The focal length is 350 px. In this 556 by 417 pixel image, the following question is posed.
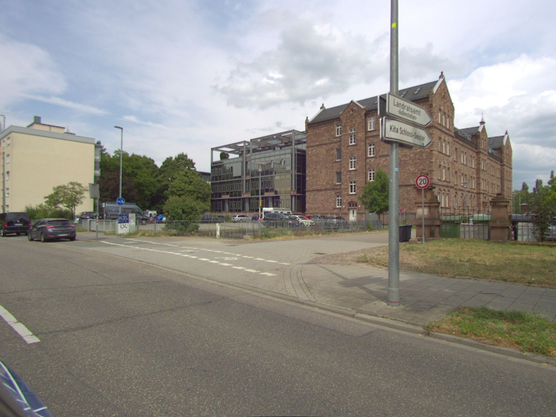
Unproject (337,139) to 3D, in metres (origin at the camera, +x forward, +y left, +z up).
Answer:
(57.37, -9.88, 11.21)

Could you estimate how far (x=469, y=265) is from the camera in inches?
378

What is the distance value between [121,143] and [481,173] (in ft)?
207

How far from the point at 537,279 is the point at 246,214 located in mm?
66444

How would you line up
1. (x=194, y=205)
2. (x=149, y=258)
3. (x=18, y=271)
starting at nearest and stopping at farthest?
(x=18, y=271) < (x=149, y=258) < (x=194, y=205)

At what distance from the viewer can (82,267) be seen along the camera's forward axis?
33.2 feet

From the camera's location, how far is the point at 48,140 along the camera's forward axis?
61.3m

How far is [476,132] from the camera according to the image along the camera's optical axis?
65.6 metres

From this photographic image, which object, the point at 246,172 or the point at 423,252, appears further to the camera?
the point at 246,172

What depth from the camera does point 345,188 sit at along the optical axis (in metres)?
55.2

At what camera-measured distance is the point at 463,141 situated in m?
58.6

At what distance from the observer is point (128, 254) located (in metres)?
13.3

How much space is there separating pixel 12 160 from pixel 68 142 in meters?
8.99

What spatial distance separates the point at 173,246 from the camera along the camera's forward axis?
17.8 metres

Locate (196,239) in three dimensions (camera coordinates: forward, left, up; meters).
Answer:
(23.28, 5.42, -2.03)

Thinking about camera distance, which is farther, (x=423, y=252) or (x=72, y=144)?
(x=72, y=144)

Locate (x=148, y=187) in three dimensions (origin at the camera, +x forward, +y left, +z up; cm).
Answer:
(7239, 2677, 430)

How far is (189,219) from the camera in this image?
26430 mm

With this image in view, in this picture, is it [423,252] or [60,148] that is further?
[60,148]

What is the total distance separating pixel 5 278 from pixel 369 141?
50.8 m

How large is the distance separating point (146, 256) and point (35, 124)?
66.5 meters

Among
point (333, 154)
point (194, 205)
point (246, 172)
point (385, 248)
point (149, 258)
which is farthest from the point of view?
point (246, 172)

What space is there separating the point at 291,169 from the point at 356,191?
15405mm
